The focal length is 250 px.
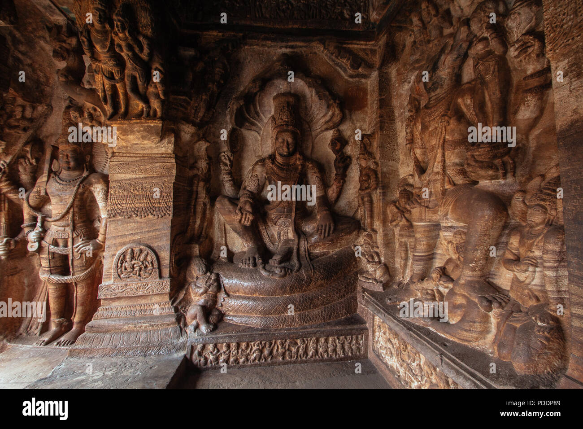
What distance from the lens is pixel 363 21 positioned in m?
4.30

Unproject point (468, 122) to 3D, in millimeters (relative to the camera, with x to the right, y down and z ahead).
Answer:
(1916, -993, 2676)

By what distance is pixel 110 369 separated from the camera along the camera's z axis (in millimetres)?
2795

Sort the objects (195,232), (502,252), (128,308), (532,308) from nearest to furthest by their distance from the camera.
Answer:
(532,308) → (502,252) → (128,308) → (195,232)

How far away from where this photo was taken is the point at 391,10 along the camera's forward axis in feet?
12.3

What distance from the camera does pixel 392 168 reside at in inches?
159

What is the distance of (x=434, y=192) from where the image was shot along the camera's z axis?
2.98m

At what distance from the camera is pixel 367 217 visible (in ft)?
13.4

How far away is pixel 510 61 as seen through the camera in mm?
2307

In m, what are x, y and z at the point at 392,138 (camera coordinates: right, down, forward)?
(1.66, -1.25, 4.07)

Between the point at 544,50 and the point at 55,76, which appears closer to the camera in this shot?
the point at 544,50

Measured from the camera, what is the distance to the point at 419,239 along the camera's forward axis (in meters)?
3.17

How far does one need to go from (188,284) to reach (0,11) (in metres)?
4.38

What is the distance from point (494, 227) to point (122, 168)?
4510mm

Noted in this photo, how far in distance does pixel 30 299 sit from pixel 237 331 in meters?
3.37

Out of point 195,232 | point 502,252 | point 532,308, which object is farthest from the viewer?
point 195,232

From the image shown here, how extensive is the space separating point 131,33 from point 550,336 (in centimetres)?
501

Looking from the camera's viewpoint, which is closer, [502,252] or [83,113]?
[502,252]

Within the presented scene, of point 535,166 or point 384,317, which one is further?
point 384,317

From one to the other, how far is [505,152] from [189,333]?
4.08 m

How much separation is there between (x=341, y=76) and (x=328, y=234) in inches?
113

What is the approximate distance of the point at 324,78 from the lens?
443 cm

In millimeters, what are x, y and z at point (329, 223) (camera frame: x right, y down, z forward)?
(615, 140, 3965)
